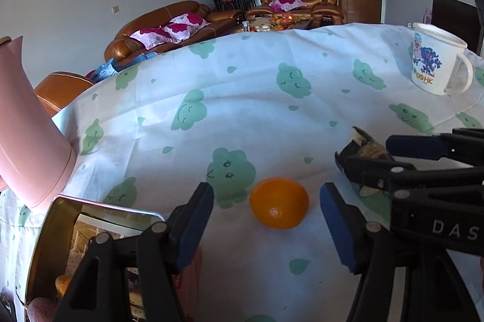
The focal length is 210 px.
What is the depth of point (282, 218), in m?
0.123
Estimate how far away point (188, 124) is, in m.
0.241
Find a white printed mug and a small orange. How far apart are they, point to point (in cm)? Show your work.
White printed mug: pixel (429, 72), depth ≈ 22.9 cm
Small orange: pixel (278, 202), depth ≈ 12.4 cm
Gap in the image plane ≈ 27.2 cm
Depth gap = 22.9 - 12.4 = 10.5 cm
Straight-line distance = sqrt(gap in the image plane^2 + depth gap^2) = sqrt(27.2^2 + 10.5^2) = 29.2 cm
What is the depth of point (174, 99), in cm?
26.3
